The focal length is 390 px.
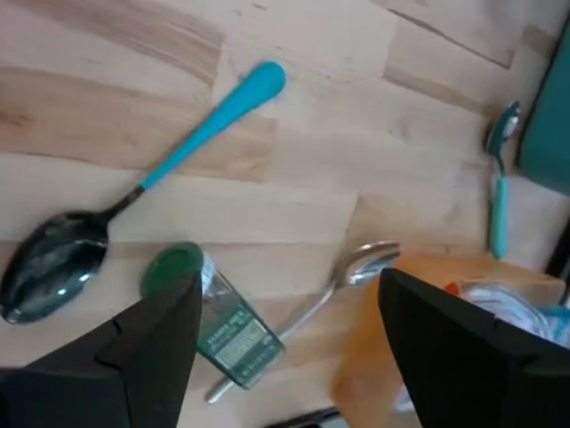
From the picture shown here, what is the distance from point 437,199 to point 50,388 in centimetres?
38.2

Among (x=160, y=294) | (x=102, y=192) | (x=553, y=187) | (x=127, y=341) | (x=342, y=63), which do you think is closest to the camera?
(x=127, y=341)

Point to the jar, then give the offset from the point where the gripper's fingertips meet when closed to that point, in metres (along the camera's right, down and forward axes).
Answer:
[210,315], offset (-0.047, 0.040, 0.117)

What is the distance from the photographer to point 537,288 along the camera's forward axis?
0.422 meters

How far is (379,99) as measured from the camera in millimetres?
294

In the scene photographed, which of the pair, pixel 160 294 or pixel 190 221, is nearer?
pixel 160 294

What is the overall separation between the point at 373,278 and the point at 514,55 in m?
0.240

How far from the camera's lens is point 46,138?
0.185m

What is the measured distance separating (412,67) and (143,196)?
221mm

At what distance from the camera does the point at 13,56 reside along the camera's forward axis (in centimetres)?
16.6

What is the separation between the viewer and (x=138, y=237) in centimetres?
22.9

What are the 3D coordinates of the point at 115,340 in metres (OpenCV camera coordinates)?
(-0.029, 0.022, 0.064)

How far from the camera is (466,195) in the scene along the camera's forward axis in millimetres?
403

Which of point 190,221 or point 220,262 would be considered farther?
point 220,262

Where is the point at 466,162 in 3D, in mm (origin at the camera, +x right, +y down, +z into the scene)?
(173, -50, 382)

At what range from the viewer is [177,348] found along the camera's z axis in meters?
0.081

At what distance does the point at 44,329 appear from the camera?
217 mm

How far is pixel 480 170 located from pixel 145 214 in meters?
0.333
